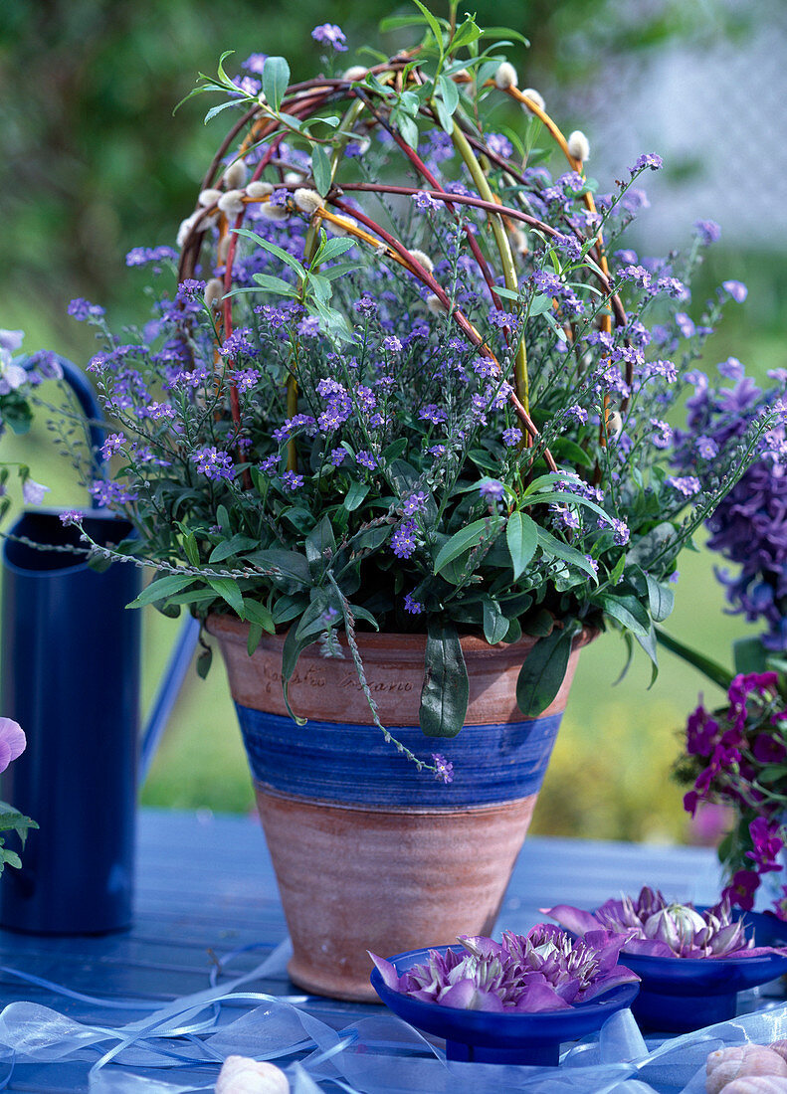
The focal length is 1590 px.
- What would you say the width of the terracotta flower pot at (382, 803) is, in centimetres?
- approx. 18.4 centimetres
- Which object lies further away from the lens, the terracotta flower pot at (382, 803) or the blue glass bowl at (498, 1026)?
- the terracotta flower pot
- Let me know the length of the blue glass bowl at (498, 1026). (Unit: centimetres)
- approx. 10.9 centimetres
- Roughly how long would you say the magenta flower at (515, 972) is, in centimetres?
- approx. 11.1 centimetres
